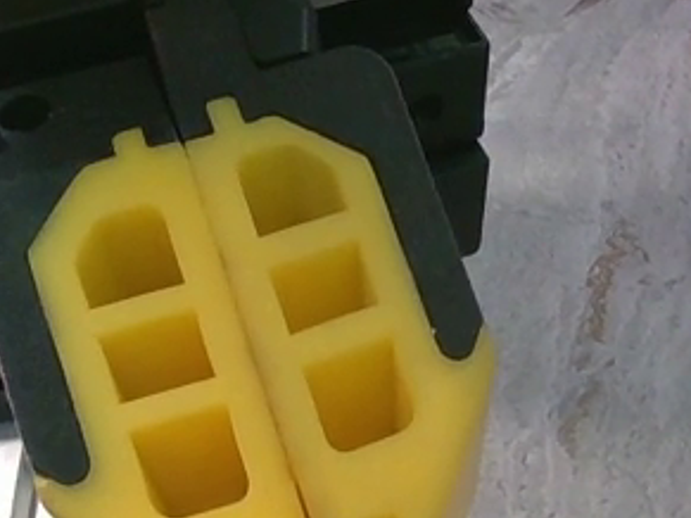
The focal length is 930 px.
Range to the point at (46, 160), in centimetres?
11.0 cm
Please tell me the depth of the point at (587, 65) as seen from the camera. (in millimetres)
485 mm
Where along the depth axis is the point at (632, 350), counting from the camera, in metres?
0.338 m
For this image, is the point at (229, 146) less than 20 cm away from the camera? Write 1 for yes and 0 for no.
1
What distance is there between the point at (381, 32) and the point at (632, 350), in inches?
8.9 in
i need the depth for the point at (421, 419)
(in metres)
0.099 m
